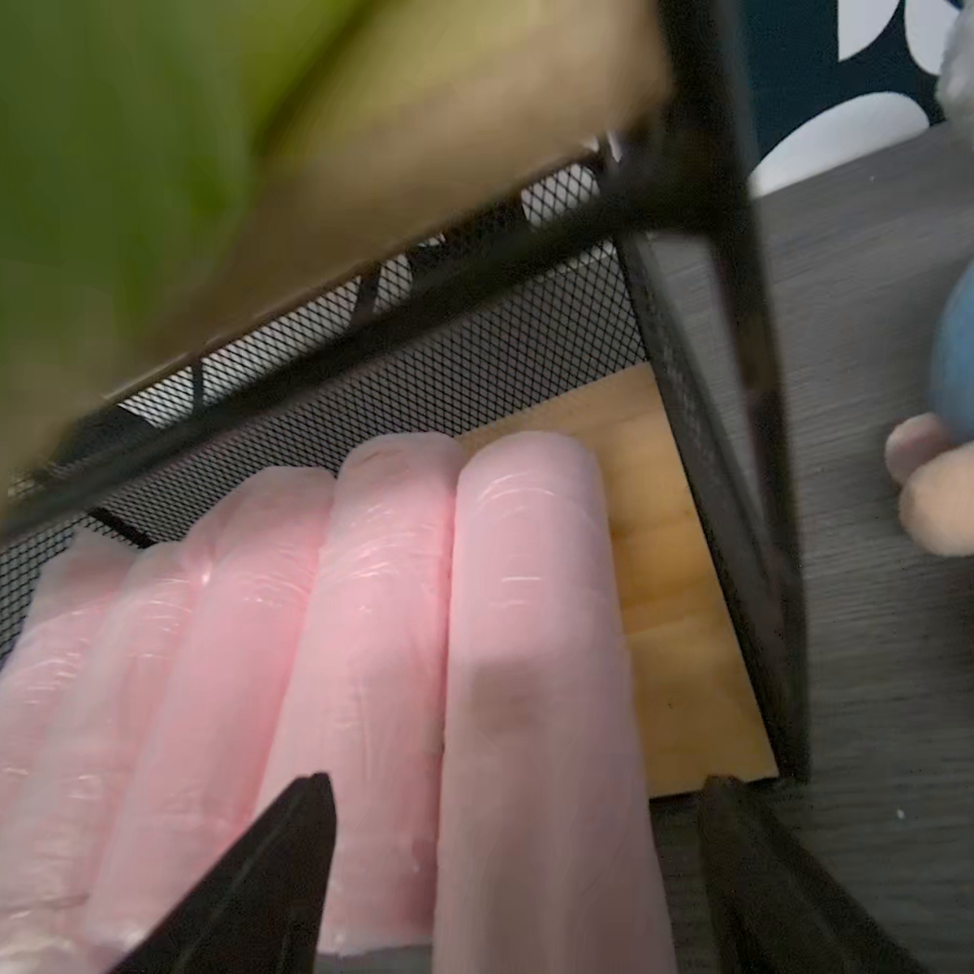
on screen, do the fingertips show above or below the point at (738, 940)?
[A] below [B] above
B
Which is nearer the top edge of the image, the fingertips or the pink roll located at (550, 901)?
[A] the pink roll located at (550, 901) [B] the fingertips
B
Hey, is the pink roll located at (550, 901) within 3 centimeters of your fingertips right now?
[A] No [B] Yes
B
